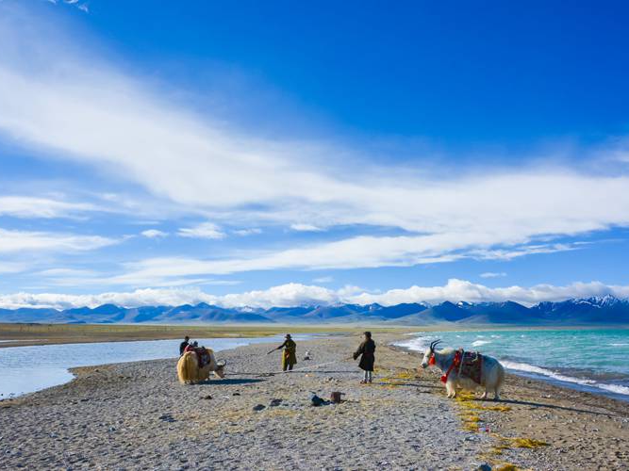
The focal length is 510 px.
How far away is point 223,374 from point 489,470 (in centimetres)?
1539

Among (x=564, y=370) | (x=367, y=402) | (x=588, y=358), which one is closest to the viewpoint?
(x=367, y=402)

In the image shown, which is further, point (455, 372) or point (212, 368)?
point (212, 368)

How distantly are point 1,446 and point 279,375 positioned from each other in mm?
13685

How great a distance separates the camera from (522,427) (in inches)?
470

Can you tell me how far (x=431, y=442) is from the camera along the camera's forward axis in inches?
397

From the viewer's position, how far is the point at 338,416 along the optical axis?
41.3 feet

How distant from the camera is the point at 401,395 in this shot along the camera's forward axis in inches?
644

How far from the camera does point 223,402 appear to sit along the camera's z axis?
1524 centimetres

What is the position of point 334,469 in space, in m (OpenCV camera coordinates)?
(0.33, 3.86, 8.35)

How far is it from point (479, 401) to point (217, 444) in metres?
8.94

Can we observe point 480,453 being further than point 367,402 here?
No

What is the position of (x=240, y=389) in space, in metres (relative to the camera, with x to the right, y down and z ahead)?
(-2.65, 5.57, 18.33)

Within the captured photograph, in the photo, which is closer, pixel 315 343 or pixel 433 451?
pixel 433 451

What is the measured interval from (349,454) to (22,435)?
7.40 metres

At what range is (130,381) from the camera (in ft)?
73.4

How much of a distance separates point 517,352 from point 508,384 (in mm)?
31262

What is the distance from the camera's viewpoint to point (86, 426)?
1231 cm

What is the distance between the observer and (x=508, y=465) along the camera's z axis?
845 cm

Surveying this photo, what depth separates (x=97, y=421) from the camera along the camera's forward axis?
1294cm

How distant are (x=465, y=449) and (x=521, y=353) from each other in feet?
141

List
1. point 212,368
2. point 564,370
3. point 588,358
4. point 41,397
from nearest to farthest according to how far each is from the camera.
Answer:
point 41,397, point 212,368, point 564,370, point 588,358

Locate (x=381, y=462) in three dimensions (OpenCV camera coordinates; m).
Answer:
(1.15, 3.91, 8.69)
